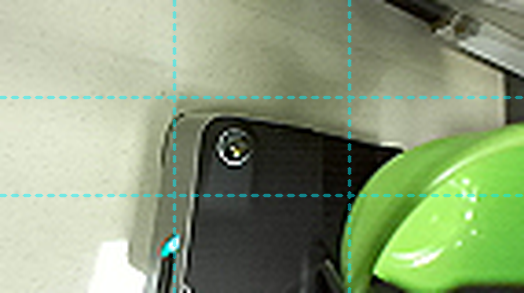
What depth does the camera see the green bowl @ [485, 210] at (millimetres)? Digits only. 143
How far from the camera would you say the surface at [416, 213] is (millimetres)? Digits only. 139
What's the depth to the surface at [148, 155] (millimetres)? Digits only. 745
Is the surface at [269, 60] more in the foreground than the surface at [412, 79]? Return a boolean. True
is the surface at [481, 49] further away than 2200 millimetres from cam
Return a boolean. False
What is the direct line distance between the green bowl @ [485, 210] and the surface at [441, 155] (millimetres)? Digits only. 44
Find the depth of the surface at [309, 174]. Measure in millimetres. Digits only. 565
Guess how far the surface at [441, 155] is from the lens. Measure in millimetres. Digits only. 123
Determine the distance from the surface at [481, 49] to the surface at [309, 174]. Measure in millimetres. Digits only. 1106
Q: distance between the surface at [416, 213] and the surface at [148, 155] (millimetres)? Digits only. 683
